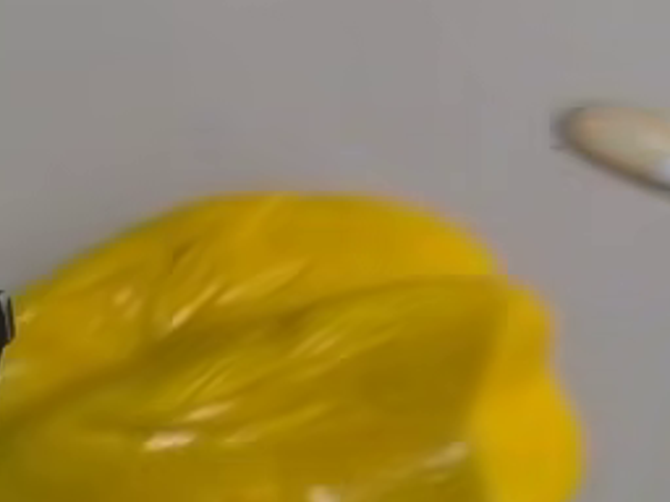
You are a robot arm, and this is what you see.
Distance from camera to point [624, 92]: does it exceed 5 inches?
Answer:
yes
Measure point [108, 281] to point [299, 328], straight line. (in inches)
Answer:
1.1 inches
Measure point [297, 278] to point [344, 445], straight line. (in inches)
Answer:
1.1 inches
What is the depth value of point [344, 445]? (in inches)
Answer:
5.5 inches
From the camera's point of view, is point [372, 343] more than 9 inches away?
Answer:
no
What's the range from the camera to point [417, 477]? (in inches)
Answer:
5.6 inches
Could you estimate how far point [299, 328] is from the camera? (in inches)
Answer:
5.7 inches
